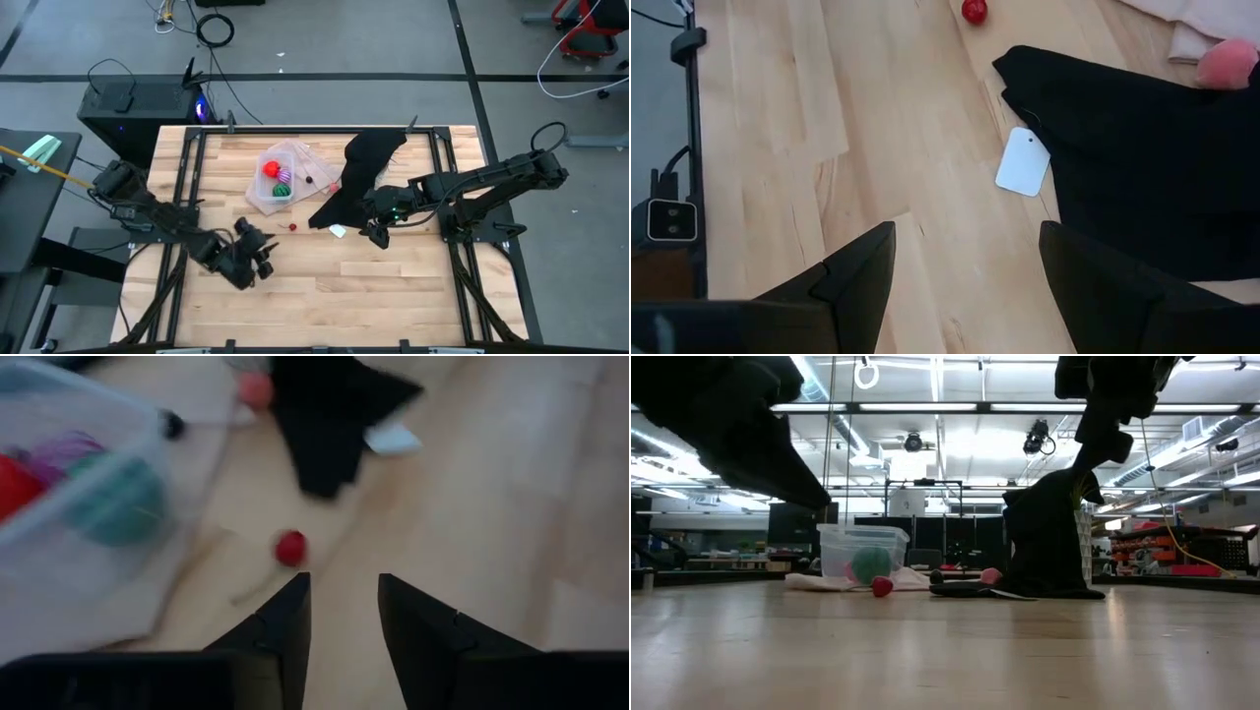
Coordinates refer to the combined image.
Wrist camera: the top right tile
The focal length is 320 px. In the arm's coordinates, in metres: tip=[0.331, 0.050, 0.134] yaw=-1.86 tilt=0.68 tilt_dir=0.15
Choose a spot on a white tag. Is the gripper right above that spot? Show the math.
White tag: pixel (1021, 161)
Going straight down, the gripper lands at: (1019, 249)
Error right in the picture ≈ 0.005 m
Error up in the picture ≈ 0.070 m
Picture right, in the arm's axes = (cos(yaw), sin(yaw)) = (cos(-1.86), sin(-1.86)) = (-0.285, -0.958)
Picture up, in the arm's axes = (-sin(yaw), cos(yaw)) = (0.958, -0.285)
Move = error right * picture right + error up * picture up = 0.005 * (-0.285, -0.958) + 0.070 * (0.958, -0.285) = (0.066, -0.025) m
Goal = tip + move = (0.331, 0.050) + (0.066, -0.025) = (0.397, 0.025) m
Distance to move = sqrt(0.066^2 + (-0.025)^2) = 0.071 m
Lined up (within 0.02 m)? 0.071 >= 0.02, so no
